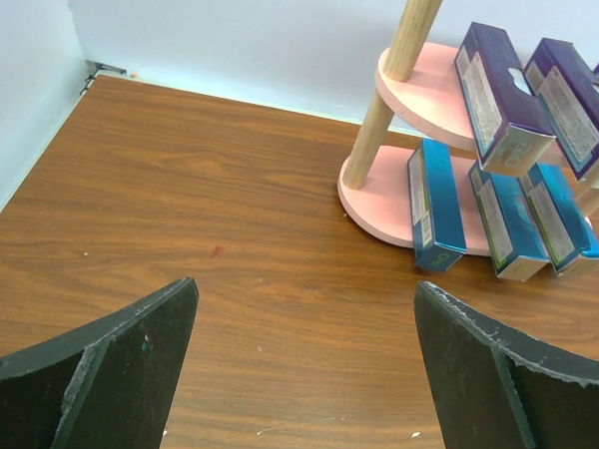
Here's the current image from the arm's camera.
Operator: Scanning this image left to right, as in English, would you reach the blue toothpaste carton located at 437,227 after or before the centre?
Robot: after
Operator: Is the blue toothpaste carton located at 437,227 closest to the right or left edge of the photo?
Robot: right
